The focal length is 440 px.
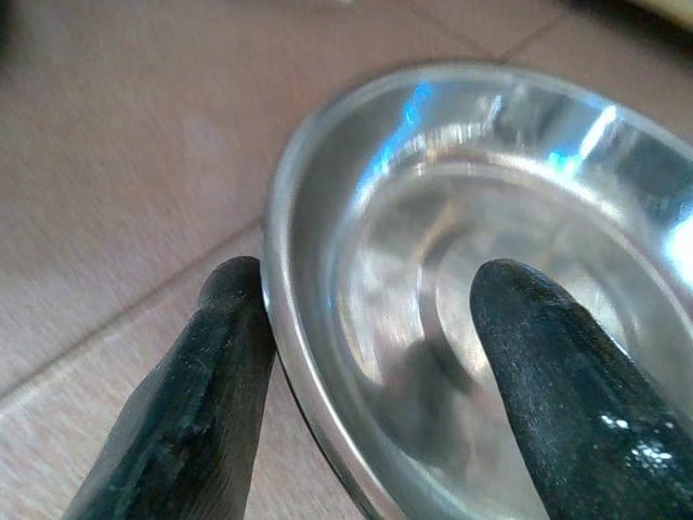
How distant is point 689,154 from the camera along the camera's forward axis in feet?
0.523

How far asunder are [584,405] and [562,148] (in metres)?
0.139

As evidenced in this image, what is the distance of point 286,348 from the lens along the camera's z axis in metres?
0.081

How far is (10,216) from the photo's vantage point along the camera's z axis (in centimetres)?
12.1

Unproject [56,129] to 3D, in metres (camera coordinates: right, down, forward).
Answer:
(-0.094, -0.042, 0.139)

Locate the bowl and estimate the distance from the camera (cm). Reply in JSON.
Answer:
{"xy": [456, 249], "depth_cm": 15.4}

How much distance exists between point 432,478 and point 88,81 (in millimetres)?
168

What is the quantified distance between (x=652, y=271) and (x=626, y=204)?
28mm

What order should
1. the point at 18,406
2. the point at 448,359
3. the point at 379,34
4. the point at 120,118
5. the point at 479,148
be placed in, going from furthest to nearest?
the point at 379,34 > the point at 479,148 > the point at 120,118 > the point at 448,359 > the point at 18,406

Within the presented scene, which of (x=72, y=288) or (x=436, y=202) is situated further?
(x=436, y=202)

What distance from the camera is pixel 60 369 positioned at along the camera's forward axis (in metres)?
0.103

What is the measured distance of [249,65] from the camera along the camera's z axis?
176 millimetres

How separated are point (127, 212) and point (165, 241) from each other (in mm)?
15

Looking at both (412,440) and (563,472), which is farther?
(412,440)

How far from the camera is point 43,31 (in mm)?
159

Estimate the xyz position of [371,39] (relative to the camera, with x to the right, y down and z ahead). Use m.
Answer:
(0.011, -0.104, 0.206)

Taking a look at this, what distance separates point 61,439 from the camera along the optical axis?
96 millimetres

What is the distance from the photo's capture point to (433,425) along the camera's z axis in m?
0.112
